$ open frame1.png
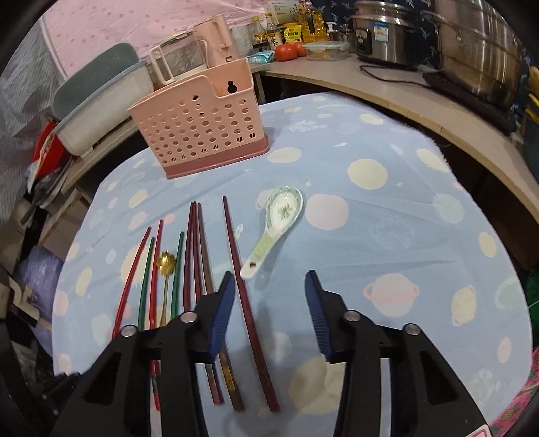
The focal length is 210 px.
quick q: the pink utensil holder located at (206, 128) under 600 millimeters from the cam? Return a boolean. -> true
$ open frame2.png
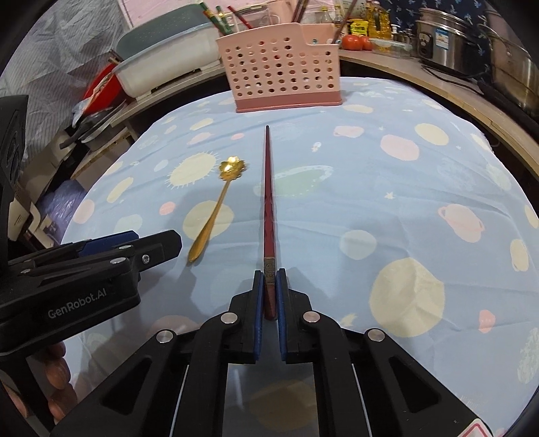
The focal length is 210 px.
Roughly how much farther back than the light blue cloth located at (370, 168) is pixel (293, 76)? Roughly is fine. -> Roughly 85 millimeters.
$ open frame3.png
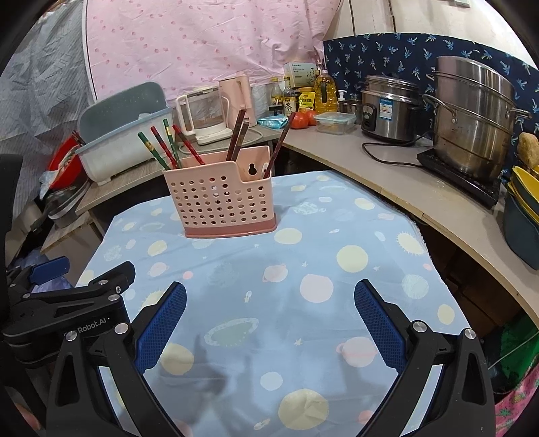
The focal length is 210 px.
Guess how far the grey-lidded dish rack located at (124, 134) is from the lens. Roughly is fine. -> About 530 millimeters.
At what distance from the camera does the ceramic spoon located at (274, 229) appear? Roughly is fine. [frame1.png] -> Depth: 212 millimeters.
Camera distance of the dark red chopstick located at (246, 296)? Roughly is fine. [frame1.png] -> Its depth is about 178 millimeters.
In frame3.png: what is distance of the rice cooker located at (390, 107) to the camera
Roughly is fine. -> The depth is 562 millimeters.
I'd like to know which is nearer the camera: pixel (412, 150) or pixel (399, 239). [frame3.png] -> Pixel (399, 239) is closer to the camera.
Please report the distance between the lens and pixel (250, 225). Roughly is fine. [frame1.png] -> Maybe 227 millimeters.
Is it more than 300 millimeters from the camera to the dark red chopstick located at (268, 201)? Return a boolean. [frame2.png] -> false
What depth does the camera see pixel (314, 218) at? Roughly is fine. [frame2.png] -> Maybe 153 millimeters.
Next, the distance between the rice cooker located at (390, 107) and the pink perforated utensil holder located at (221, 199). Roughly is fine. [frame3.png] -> About 665 millimeters apart.
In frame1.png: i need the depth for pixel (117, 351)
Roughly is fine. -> 49 millimeters from the camera.
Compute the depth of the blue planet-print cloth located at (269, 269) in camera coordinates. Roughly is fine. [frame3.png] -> 320 millimeters from the camera.
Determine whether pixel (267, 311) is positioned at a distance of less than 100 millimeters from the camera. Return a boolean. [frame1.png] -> false
